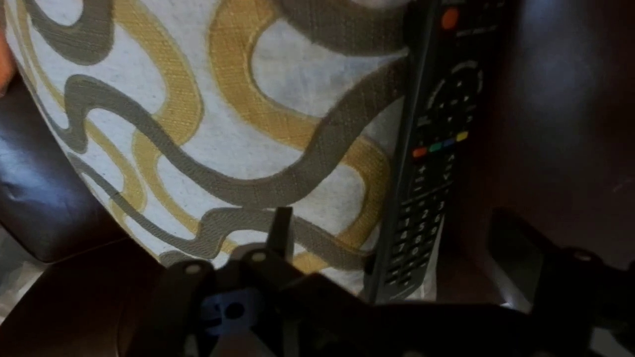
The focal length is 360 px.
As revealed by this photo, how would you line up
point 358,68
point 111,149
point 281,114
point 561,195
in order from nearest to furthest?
point 358,68 → point 281,114 → point 561,195 → point 111,149

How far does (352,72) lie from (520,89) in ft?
0.313

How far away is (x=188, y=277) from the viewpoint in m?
0.102

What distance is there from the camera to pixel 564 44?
0.547 ft

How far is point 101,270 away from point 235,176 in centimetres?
43.7

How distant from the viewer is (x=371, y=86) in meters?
0.168

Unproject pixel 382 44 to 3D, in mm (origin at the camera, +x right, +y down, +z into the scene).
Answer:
(27, -58, 157)

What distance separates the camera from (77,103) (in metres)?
0.244

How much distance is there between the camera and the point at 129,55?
0.591 feet

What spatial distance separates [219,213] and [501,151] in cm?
18.1

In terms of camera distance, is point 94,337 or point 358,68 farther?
point 94,337

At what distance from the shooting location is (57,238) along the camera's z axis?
57.5 cm

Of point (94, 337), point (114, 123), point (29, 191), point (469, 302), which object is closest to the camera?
point (114, 123)

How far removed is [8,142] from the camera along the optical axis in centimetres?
48.4

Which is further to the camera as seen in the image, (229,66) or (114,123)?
(114,123)

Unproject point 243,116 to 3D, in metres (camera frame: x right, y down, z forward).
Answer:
(-0.039, -0.032, 0.184)

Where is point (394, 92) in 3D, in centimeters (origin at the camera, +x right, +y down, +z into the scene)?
(3.6, -4.2, 17.5)

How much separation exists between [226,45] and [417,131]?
3.80 inches

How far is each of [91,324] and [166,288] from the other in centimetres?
44.4

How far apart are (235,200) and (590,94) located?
0.627ft

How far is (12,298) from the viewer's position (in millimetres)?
763

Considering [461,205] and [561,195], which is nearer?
[561,195]

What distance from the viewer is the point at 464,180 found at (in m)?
0.264
